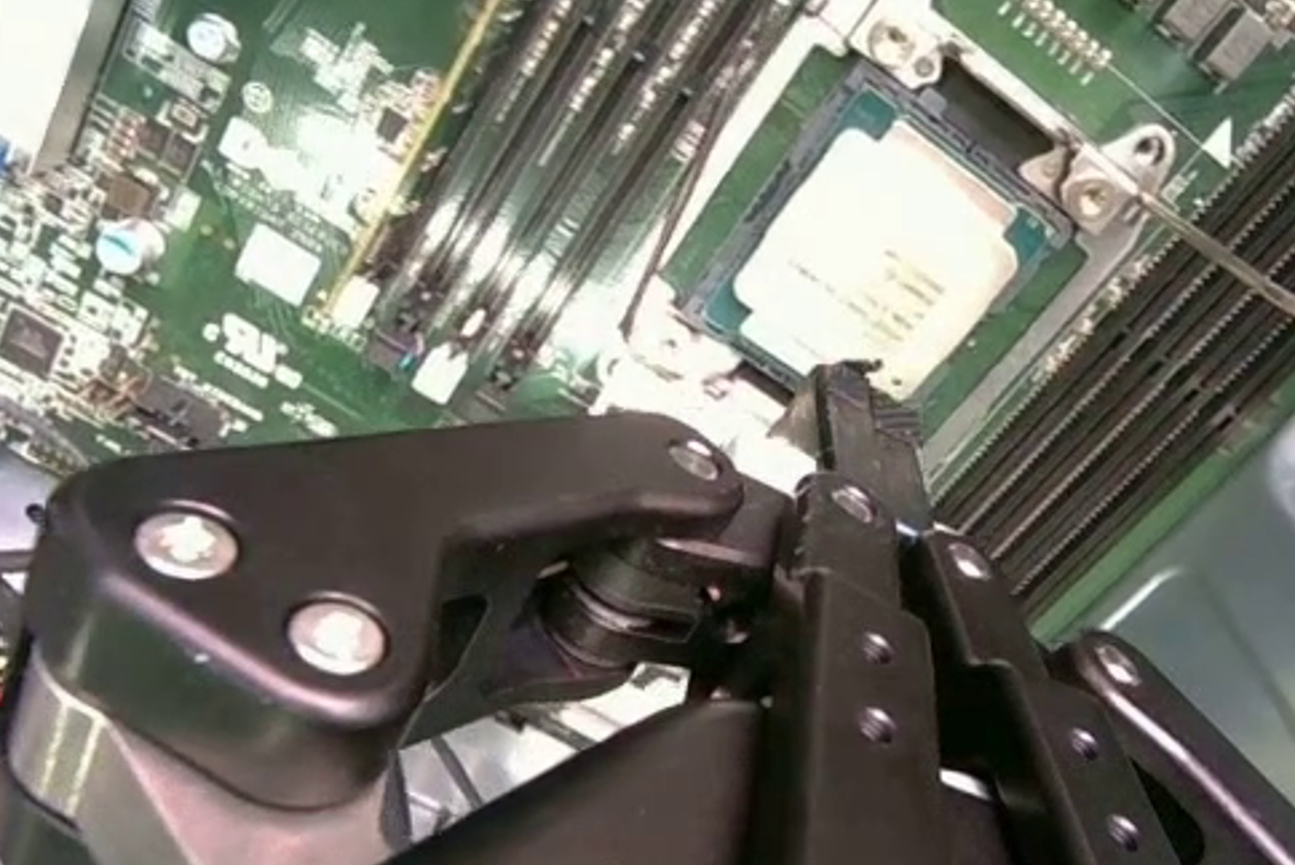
Question: What width must the gripper clear to close on the cpu? A rough figure will do.
Answer: 4 centimeters

Question: how far away is the cpu from the camera in this shot
A rough figure will do.
Answer: 19 centimeters

